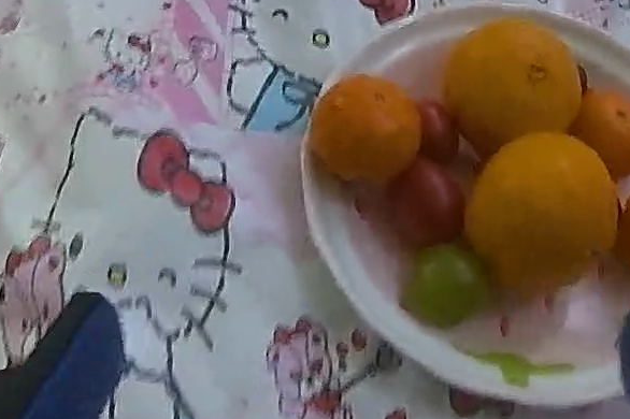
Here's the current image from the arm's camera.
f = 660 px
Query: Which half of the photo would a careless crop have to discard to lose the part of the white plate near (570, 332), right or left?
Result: right
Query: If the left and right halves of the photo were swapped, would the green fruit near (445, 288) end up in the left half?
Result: yes
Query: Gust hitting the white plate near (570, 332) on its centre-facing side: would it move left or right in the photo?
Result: right
